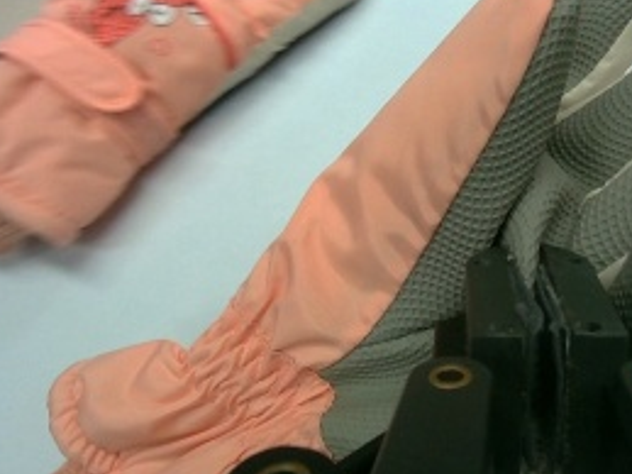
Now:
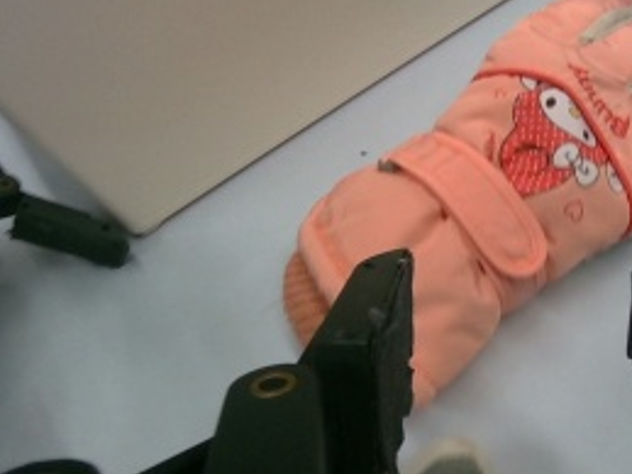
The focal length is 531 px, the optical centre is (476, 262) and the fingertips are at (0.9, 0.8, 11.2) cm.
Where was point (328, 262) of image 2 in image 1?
out of view
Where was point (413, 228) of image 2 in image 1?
[1, 93]
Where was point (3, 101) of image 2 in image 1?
out of view
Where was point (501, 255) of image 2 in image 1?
[93, 96]
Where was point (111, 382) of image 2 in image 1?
out of view
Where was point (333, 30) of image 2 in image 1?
out of view
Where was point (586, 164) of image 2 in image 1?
[162, 8]
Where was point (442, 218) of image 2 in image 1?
[35, 81]
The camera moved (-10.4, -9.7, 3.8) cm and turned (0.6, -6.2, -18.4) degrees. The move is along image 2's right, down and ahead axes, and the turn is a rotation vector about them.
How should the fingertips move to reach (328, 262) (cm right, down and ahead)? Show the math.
Match in image 1: out of view, so can't triangulate
Depth by eye ≈ 17.3 cm
Right of the camera = (x - centre x) · depth / focal length = (328 - 476) · 17.3 / 531 = -4.8 cm
Down from the camera = (y - centre y) · depth / focal length = (262 - 262) · 17.3 / 531 = 0.0 cm
From the fingertips = (right, down, depth) - fingertips = (-4.8, 0.0, 17.3) - (0.9, 0.8, 11.2) = (-5.7, -0.8, 6.1) cm
If I closed now, would that point be between the fingertips? no
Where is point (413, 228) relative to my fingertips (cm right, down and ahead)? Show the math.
Match in image 1: (1, 93)
Lens distortion: small
Corrected for the turn = (1, 93) rotated by (-0.6, 6.2, 18.4) degrees = (164, -9)
Parallax in x = 164 - 413 = -249 px
Pixels from centre = 164 - 476 = -312 px
Depth = (focal length · move right - pixels from centre · move ahead) / parallax = (531 · (-10.4) - (-312) · 3.8) / (-249) = (-5522.4 - (-1185.6)) / (-249) = -4336.8 / (-249) = 17.4 cm
Right of the camera = (x - centre x) · depth / focal length = (413 - 476) · 17.4 / 531 = -2.1 cm
Down from the camera = (y - centre y) · depth / focal length = (228 - 262) · 17.4 / 531 = -1.1 cm
From the fingertips = (right, down, depth) - fingertips = (-2.1, -1.1, 17.4) - (0.9, 0.8, 11.2) = (-3.0, -1.9, 6.2) cm
If I closed now, would that point be between the fingertips? no
